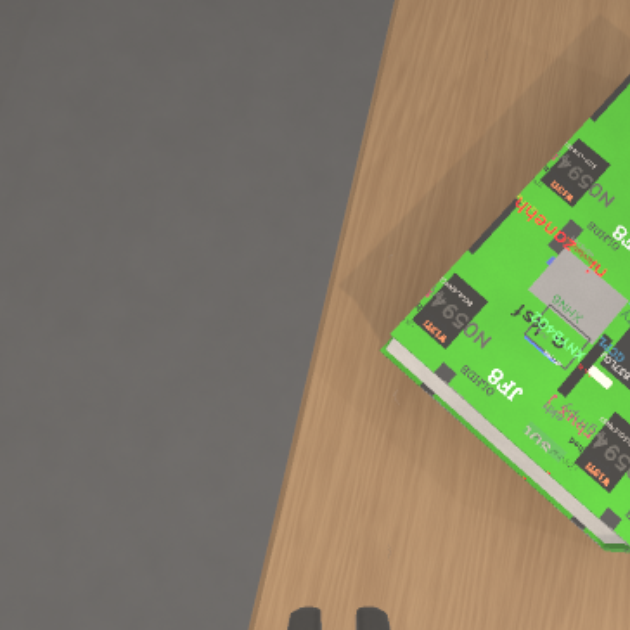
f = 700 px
[request] Are the gripper and the spot at pixel x=372, y=225 aligned to within 10 mm? Return a boolean.
[reply] False
[request] Where does the spot at pixel x=404, y=51 sit laterally compared with the fingertips? [millimeters]
[reply] 31 mm to the right.
[request] Determine the axial distance between the fingertips and the spot at pixel x=404, y=51. [millimeters]
[reply] Approximately 274 mm.
